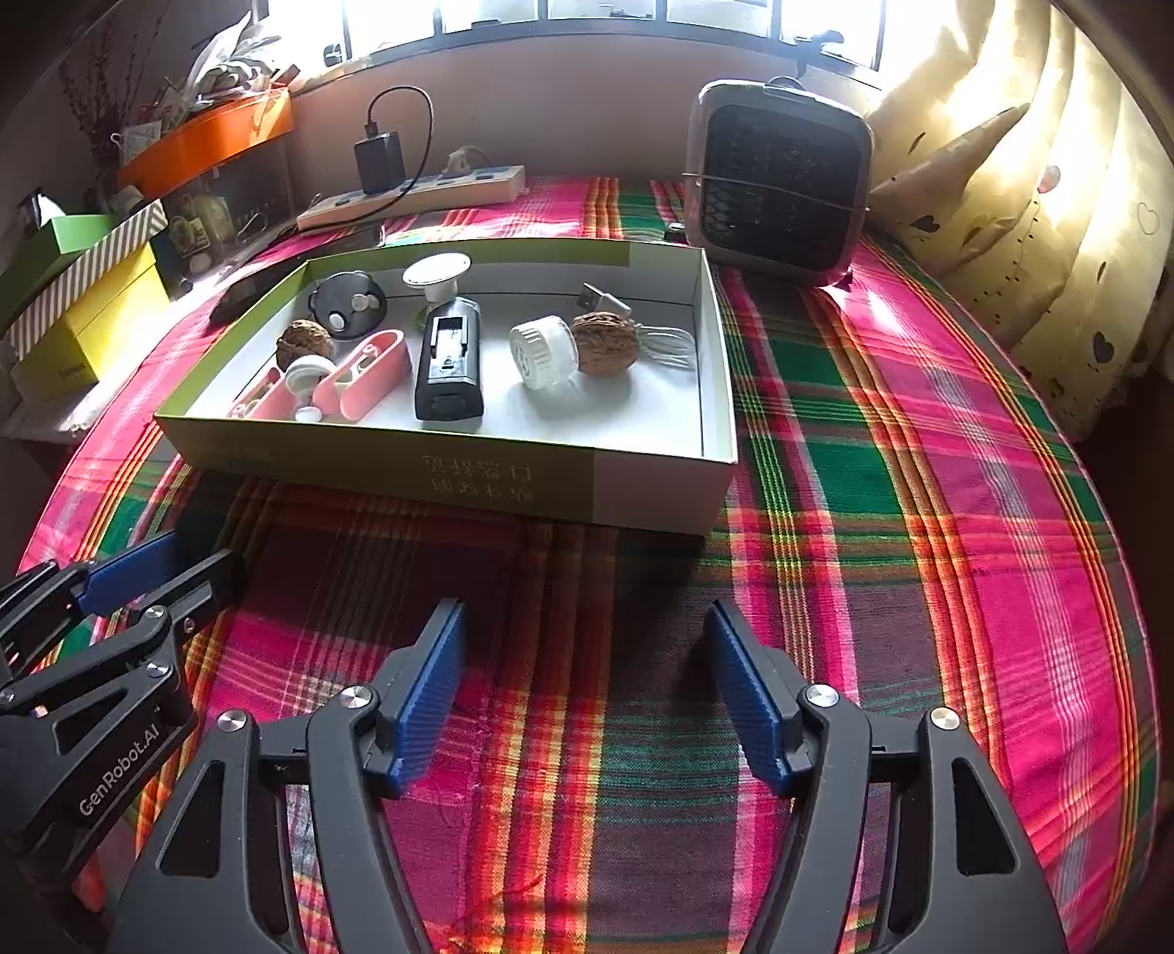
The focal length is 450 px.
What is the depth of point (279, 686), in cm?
10.8
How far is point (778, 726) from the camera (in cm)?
6.8
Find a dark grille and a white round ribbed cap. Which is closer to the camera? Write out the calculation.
Dark grille: at (782, 183), depth ~ 20.4 cm
White round ribbed cap: at (544, 351), depth ~ 16.4 cm
Compare the depths: 16.4 < 20.4
Closer to the camera: white round ribbed cap
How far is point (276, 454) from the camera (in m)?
0.139
